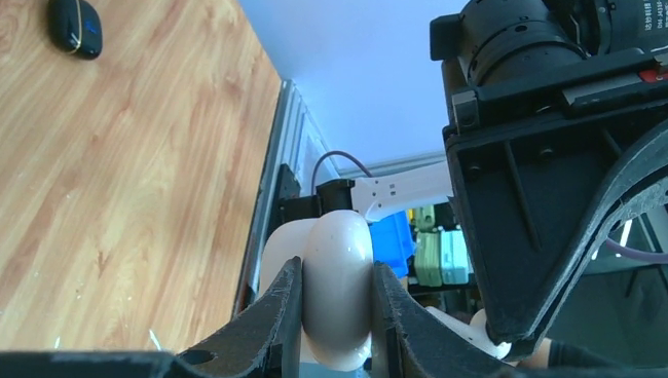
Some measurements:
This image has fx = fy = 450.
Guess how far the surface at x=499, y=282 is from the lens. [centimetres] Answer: 15
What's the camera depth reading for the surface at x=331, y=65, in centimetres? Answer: 87
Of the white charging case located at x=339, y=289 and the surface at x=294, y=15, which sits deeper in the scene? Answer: surface at x=294, y=15
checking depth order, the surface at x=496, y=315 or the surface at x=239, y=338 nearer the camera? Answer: surface at x=239, y=338
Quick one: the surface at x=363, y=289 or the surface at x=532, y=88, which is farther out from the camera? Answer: surface at x=532, y=88
